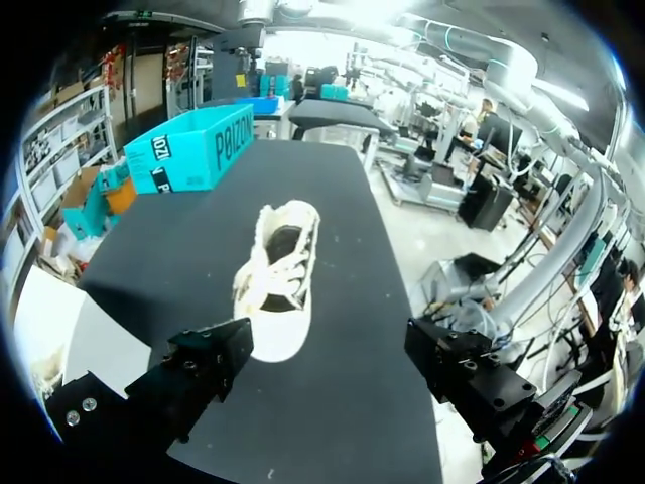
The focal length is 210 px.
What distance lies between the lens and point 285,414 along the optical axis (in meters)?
0.183

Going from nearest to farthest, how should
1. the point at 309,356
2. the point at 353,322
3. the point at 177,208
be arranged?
the point at 309,356 < the point at 353,322 < the point at 177,208

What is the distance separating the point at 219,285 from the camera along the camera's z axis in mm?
286

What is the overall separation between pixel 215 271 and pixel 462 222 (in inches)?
97.52

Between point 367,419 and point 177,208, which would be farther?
point 177,208

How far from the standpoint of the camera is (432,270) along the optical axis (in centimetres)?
103.8

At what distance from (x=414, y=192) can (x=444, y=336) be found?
232.5cm

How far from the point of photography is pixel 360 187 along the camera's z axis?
1.870 feet

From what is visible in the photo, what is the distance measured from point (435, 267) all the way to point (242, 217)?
0.979 metres

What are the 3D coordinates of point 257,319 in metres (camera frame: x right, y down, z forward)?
(-0.076, 0.077, 0.212)

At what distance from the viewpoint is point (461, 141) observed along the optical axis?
1.997 metres

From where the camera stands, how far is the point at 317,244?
0.382 meters

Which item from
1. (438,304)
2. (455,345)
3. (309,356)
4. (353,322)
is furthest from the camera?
(438,304)

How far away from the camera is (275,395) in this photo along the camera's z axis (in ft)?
0.648

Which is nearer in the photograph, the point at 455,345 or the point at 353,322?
the point at 455,345

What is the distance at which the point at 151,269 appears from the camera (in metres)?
0.274

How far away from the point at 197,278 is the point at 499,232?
10.169 ft

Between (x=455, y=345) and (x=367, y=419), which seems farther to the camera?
(x=367, y=419)

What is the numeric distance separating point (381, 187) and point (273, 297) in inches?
87.02

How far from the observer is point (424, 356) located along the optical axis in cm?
8.6

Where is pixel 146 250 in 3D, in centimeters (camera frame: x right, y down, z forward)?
(-34.4, 0.6, 29.7)

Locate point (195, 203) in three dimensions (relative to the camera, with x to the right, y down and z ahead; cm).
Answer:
(-30.3, -10.1, 41.2)

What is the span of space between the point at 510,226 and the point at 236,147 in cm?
360.5
